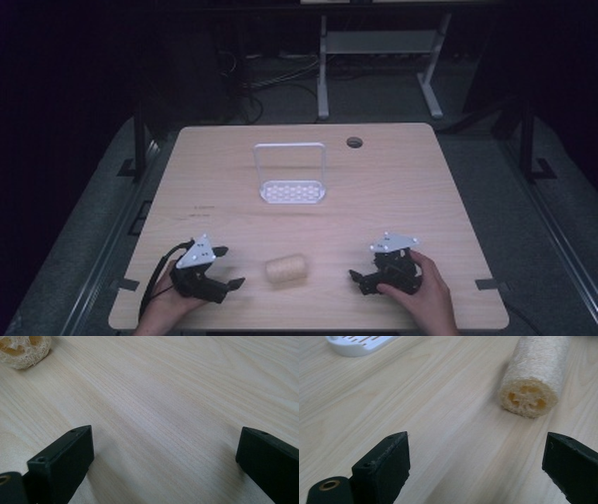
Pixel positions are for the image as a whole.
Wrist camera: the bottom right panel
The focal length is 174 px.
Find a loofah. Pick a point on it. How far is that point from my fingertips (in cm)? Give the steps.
Where the fingertips would meet: pixel (476, 442), depth ~ 11.4 cm
Loofah: pixel (532, 378), depth ~ 12.4 cm
Forward = object depth - fingertip depth = 12.4 - 11.4 = 1.0 cm
Right of the fingertips ~ 4.1 cm
Down from the fingertips ~ -4.5 cm
Total distance = sqrt(forward**2 + right**2 + down**2) = sqrt(1.0**2 + 4.1**2 + (-4.5)**2) = 6.2 cm
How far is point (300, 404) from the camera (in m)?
0.169
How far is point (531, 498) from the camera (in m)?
0.126
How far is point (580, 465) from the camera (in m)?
0.070
